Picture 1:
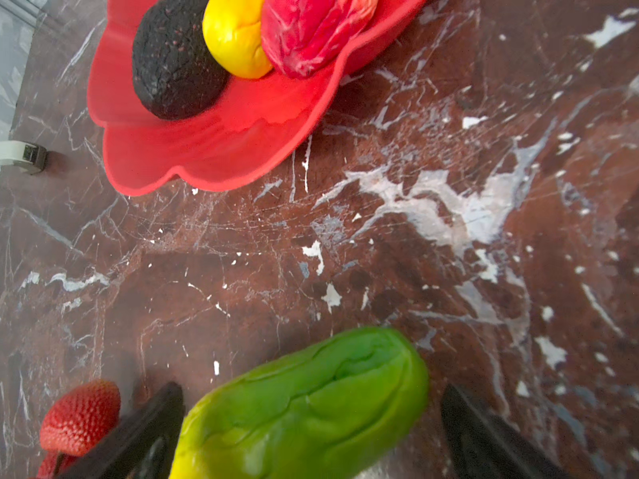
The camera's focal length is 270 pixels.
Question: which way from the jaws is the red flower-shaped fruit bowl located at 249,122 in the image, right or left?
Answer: Left.

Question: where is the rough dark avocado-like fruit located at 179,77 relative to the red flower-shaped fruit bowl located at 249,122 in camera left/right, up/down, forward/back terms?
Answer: 3.9 centimeters to the left, 2.0 centimeters up, 1.4 centimeters back.

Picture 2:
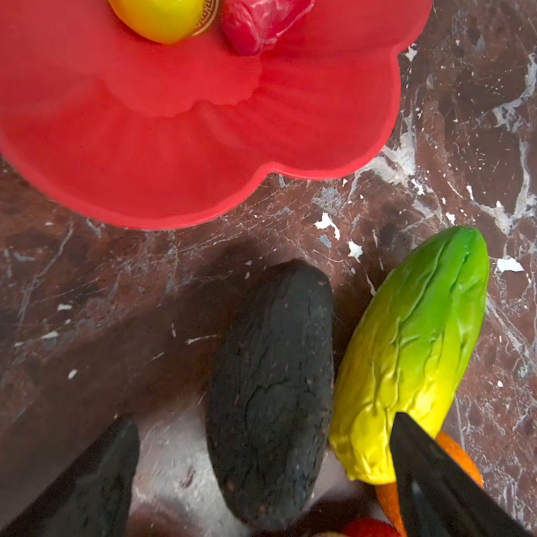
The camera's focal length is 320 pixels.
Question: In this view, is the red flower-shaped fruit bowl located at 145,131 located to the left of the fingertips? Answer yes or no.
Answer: Yes.

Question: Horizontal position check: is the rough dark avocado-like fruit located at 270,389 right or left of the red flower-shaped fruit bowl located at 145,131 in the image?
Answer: Right.

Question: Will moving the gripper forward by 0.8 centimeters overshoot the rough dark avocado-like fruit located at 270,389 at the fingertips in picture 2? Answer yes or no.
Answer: No.

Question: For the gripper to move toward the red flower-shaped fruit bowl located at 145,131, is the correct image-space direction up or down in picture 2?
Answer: Up.

